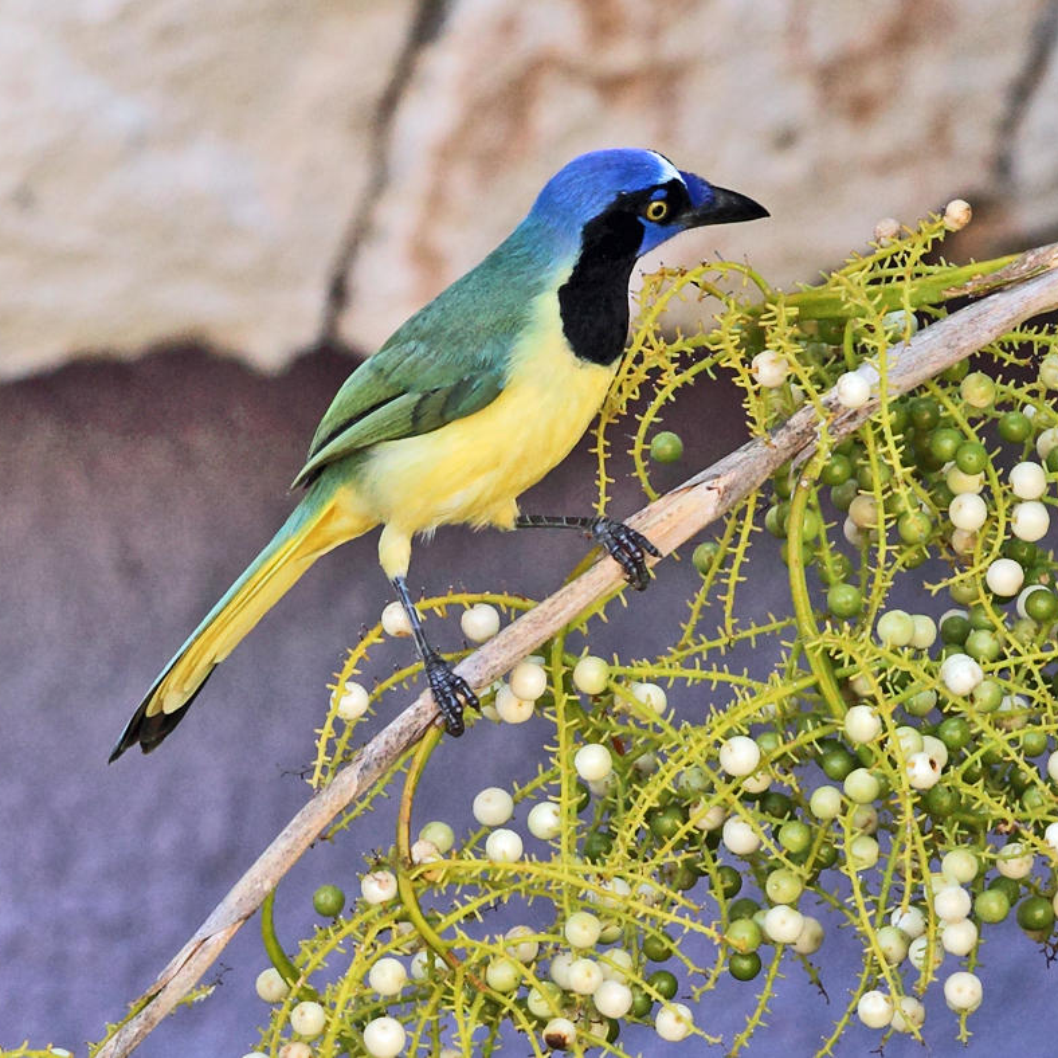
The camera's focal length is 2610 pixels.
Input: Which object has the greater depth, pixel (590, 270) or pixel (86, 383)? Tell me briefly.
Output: Pixel (86, 383) is the farther one.
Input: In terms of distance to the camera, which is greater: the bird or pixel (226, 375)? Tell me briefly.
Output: Pixel (226, 375) is the farther one.
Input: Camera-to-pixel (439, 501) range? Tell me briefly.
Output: 78.5 centimetres.
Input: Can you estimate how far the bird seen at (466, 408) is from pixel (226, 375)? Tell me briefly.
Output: The distance is about 23.6 centimetres.
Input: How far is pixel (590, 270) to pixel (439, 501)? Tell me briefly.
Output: About 8.3 centimetres apart.
